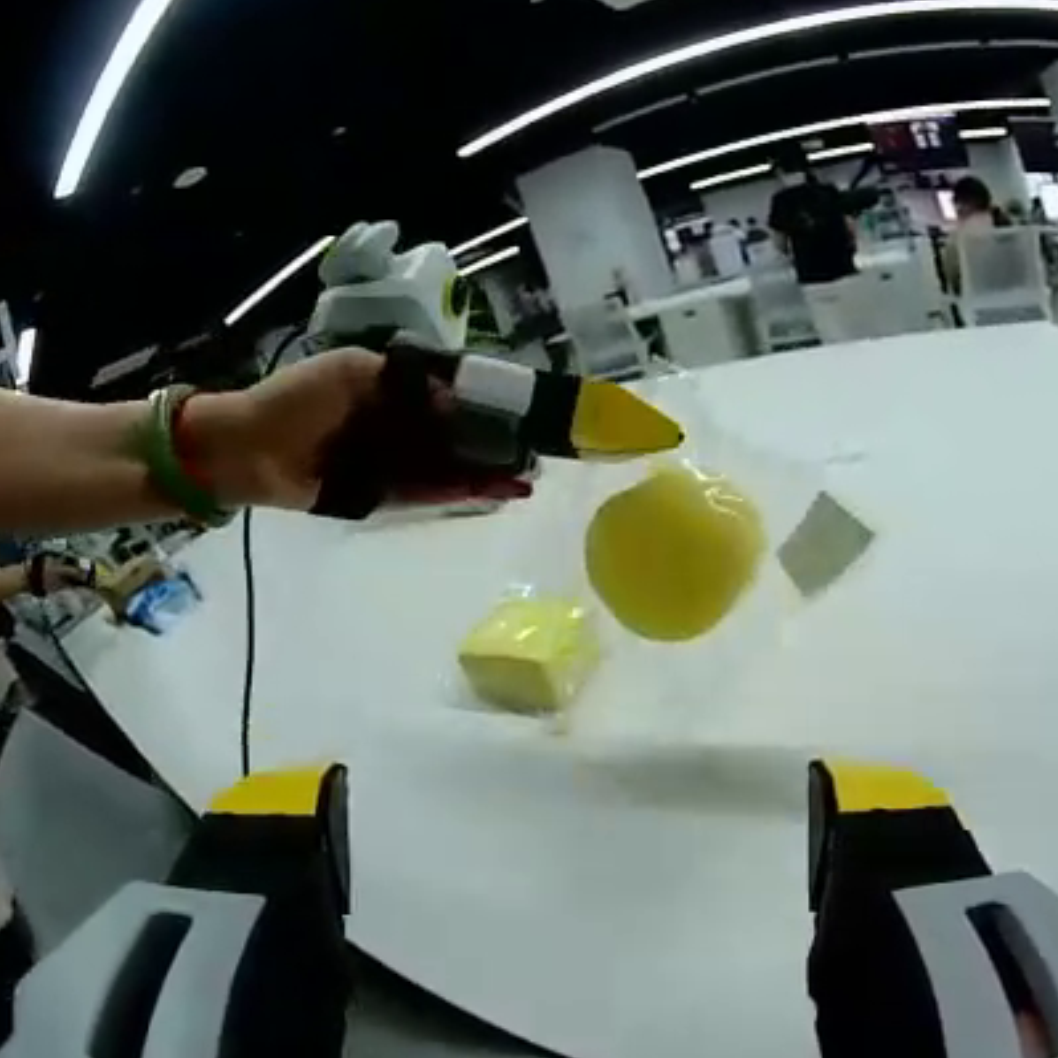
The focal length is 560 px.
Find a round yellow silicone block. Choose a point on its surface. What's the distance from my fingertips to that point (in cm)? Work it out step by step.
Where the fingertips would meet: pixel (623, 754), depth ≈ 12.8 cm
Round yellow silicone block: pixel (672, 555), depth ≈ 23.2 cm
Ahead = object depth − fingertip depth = 23.2 − 12.8 = 10.4 cm
Right of the fingertips ≈ 2.8 cm
Down from the fingertips ≈ -4.3 cm
Distance = √(ahead² + right² + down²) = √(10.4² + 2.8² + (-4.3)²) = 11.6 cm
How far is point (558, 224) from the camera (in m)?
4.896
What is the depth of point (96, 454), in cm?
19.3
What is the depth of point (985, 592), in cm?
30.1
